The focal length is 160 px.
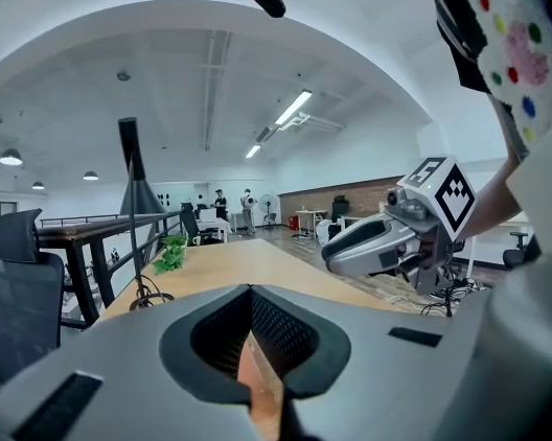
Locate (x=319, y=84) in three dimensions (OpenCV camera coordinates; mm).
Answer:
(941, -2639, 2470)

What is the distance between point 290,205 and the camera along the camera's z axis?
5.978m

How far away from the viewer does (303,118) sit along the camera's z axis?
305.1cm

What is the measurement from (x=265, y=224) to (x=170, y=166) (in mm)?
4076

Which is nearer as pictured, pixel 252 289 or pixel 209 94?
pixel 252 289

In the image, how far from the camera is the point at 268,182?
19.790ft

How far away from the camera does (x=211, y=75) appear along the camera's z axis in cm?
197.4

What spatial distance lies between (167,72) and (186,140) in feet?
9.440

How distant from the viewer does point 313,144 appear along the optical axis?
4460 millimetres

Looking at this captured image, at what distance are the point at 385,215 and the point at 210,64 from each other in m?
2.883

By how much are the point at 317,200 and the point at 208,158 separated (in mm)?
4035

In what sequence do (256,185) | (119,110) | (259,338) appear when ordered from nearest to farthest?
(259,338), (119,110), (256,185)

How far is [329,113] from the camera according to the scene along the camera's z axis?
3.430 metres

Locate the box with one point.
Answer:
(259, 383)

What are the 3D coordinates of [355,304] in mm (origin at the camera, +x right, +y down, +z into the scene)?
(238, 247, 425)

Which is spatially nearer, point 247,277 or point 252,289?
point 252,289

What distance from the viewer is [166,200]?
15.545 ft

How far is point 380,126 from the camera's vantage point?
276.0 centimetres
